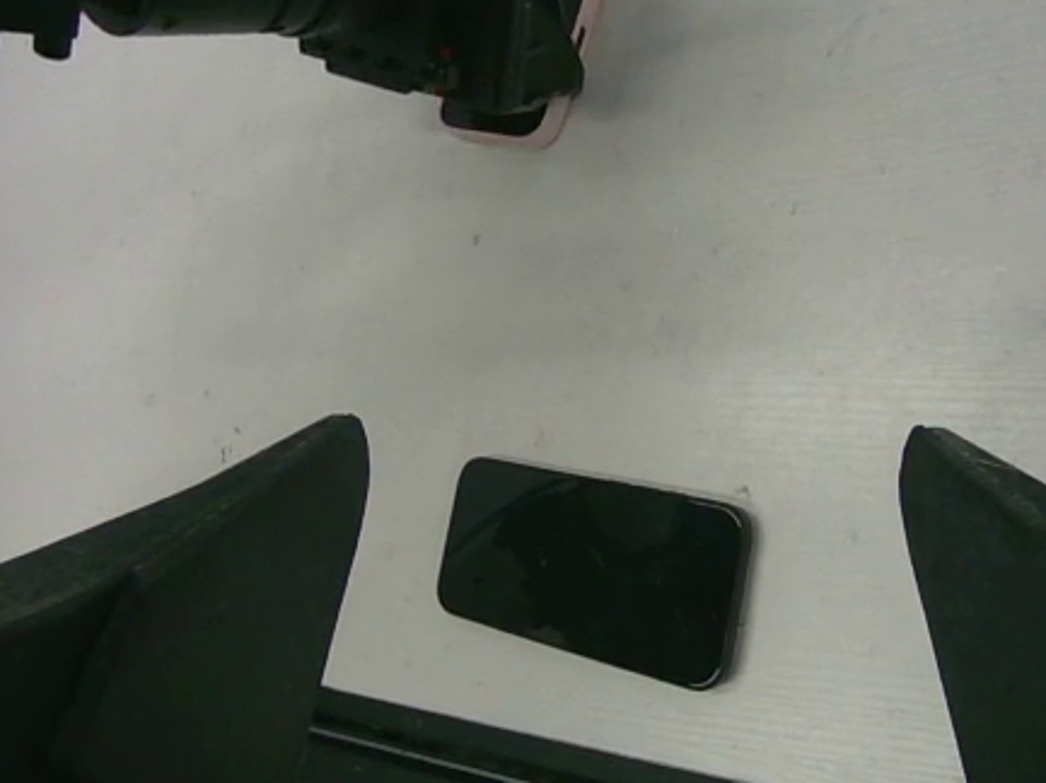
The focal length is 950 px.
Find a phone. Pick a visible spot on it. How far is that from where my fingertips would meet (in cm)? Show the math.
Where the fingertips would meet: at (633, 440), depth ≈ 14.9 cm
Phone: at (605, 571), depth ≈ 38.8 cm
Ahead = object depth - fingertip depth = 38.8 - 14.9 = 23.9 cm
Right of the fingertips ≈ -1.6 cm
Down from the fingertips ≈ 8.4 cm
Distance = √(ahead² + right² + down²) = √(23.9² + (-1.6)² + 8.4²) = 25.4 cm
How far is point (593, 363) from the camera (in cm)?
41.9
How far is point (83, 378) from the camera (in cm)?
61.4
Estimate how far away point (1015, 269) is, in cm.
33.9
